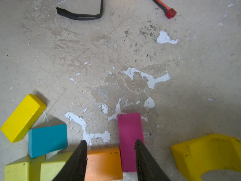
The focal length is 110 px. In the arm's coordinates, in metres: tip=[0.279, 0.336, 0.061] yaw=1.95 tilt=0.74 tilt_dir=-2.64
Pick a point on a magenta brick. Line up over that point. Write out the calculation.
Magenta brick: pixel (130, 139)
Going straight down, the gripper lands at: (113, 136)
Gap right in the picture ≈ 0.021 m
Gap up in the picture ≈ -0.001 m
Picture right, in the arm's axes = (cos(yaw), sin(yaw)) = (cos(1.95), sin(1.95)) = (-0.370, 0.929)
Picture up, in the arm's axes = (-sin(yaw), cos(yaw)) = (-0.929, -0.370)
Move = gap right × picture right + gap up × picture up = 0.021 × (-0.370, 0.929) + (-0.001) × (-0.929, -0.370) = (-0.007, 0.020) m
Goal = tip + move = (0.279, 0.336) + (-0.007, 0.020) = (0.272, 0.356) m
Length of the move = √((-0.007)² + 0.020²) = 0.021 m
Lined up before moving (within 0.02 m)? 0.021 ≥ 0.02, so no
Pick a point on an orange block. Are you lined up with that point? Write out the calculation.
Orange block: pixel (103, 163)
Going straight down, the gripper lands at: (113, 136)
Gap right in the picture ≈ -0.011 m
Gap up in the picture ≈ -0.026 m
Picture right, in the arm's axes = (cos(yaw), sin(yaw)) = (cos(1.95), sin(1.95)) = (-0.370, 0.929)
Picture up, in the arm's axes = (-sin(yaw), cos(yaw)) = (-0.929, -0.370)
Move = gap right × picture right + gap up × picture up = -0.011 × (-0.370, 0.929) + (-0.026) × (-0.929, -0.370) = (0.028, -0.001) m
Goal = tip + move = (0.279, 0.336) + (0.028, -0.001) = (0.307, 0.335) m
Length of the move = √(0.028² + (-0.001)²) = 0.028 m
Lined up (within 0.02 m)? 0.028 ≥ 0.02, so no
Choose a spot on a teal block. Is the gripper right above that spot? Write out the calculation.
Teal block: pixel (47, 140)
Going straight down, the gripper lands at: (113, 136)
Gap right in the picture ≈ -0.082 m
Gap up in the picture ≈ -0.002 m
Picture right, in the arm's axes = (cos(yaw), sin(yaw)) = (cos(1.95), sin(1.95)) = (-0.370, 0.929)
Picture up, in the arm's axes = (-sin(yaw), cos(yaw)) = (-0.929, -0.370)
Move = gap right × picture right + gap up × picture up = -0.082 × (-0.370, 0.929) + (-0.002) × (-0.929, -0.370) = (0.032, -0.075) m
Goal = tip + move = (0.279, 0.336) + (0.032, -0.075) = (0.311, 0.261) m
Length of the move = √(0.032² + (-0.075)²) = 0.082 m
Lined up (within 0.02 m)? 0.082 ≥ 0.02, so no
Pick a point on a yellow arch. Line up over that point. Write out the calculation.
Yellow arch: pixel (211, 154)
Going straight down, the gripper lands at: (113, 136)
Gap right in the picture ≈ 0.108 m
Gap up in the picture ≈ -0.014 m
Picture right, in the arm's axes = (cos(yaw), sin(yaw)) = (cos(1.95), sin(1.95)) = (-0.370, 0.929)
Picture up, in the arm's axes = (-sin(yaw), cos(yaw)) = (-0.929, -0.370)
Move = gap right × picture right + gap up × picture up = 0.108 × (-0.370, 0.929) + (-0.014) × (-0.929, -0.370) = (-0.027, 0.106) m
Goal = tip + move = (0.279, 0.336) + (-0.027, 0.106) = (0.252, 0.442) m
Length of the move = √((-0.027)² + 0.106²) = 0.109 m
Lined up before moving (within 0.02 m)? 0.109 ≥ 0.02, so no
